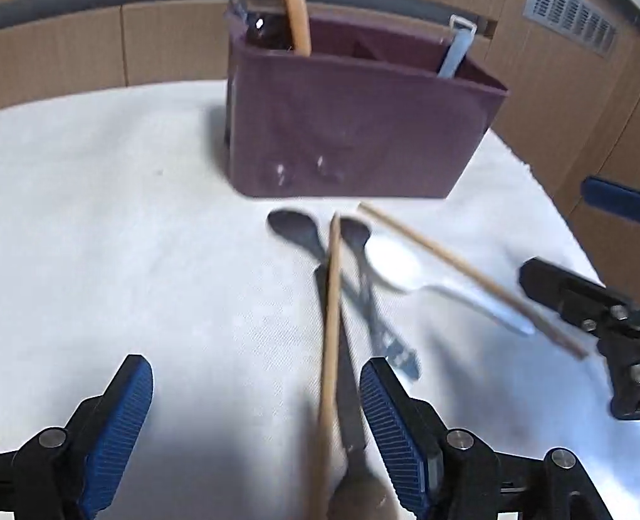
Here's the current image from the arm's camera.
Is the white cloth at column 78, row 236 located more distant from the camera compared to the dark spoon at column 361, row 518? yes
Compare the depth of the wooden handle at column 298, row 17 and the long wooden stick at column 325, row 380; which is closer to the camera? the long wooden stick
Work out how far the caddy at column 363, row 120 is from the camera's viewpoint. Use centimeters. 22cm
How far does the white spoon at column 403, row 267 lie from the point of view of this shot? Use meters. 0.24m
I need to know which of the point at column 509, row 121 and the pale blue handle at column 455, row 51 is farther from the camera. the point at column 509, row 121
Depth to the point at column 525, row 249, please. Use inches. 11in
